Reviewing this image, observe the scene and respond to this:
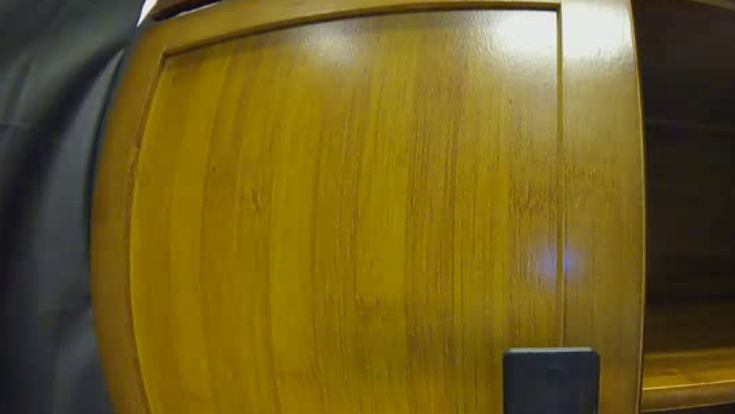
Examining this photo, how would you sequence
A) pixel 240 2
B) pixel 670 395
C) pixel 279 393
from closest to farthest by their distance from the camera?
1. pixel 670 395
2. pixel 279 393
3. pixel 240 2

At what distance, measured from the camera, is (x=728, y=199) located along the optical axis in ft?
1.170

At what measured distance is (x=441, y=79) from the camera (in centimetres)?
16.3

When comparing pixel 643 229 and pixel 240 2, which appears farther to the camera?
pixel 240 2

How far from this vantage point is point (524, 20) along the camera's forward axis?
6.10 inches

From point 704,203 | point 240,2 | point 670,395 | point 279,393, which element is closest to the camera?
point 670,395

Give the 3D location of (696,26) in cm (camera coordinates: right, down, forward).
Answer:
(15.7, -12.1, 16.4)

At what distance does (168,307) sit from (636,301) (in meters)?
0.208

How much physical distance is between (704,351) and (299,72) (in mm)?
262

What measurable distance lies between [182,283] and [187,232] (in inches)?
1.03

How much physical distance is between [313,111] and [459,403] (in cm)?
14.4

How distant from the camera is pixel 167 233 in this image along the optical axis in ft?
0.645

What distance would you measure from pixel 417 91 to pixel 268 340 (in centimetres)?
12.8

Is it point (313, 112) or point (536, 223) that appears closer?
point (536, 223)

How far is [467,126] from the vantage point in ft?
0.522

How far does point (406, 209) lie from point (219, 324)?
10.2 centimetres

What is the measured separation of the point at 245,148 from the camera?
0.187 metres

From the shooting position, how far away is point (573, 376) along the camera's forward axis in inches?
4.53

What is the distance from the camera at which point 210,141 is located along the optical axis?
0.194 meters

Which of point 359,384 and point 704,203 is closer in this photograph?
point 359,384

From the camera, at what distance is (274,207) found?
0.180m

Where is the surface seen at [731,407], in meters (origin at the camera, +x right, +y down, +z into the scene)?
(0.446, 0.293, 0.348)

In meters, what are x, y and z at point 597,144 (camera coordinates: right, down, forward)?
(0.083, -0.029, 0.144)
